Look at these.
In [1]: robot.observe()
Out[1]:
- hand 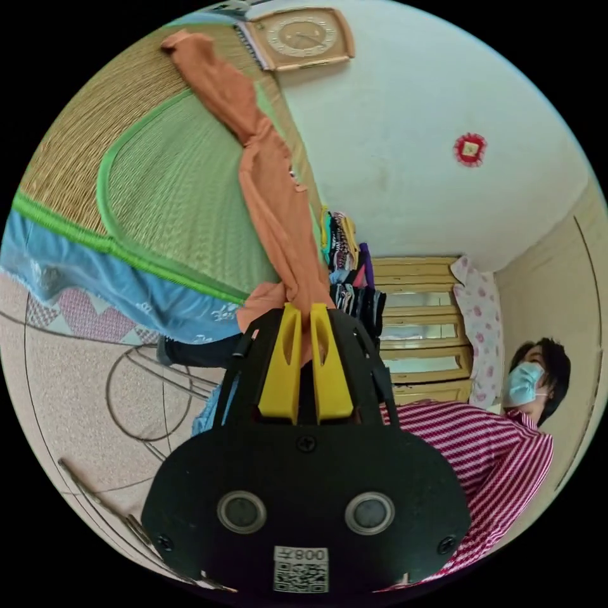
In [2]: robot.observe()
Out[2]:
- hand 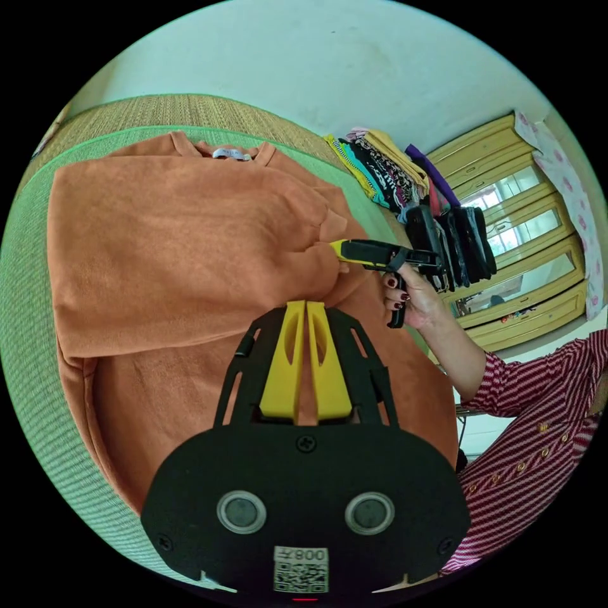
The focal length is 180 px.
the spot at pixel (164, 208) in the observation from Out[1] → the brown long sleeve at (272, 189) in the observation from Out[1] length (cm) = 31.9
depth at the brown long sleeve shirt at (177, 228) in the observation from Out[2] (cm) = 12.7
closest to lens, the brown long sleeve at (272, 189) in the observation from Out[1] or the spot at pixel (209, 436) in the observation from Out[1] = spot at pixel (209, 436) in the observation from Out[1]
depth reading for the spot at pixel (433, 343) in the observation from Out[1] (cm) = 149.5
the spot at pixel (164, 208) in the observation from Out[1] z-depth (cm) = 14.5
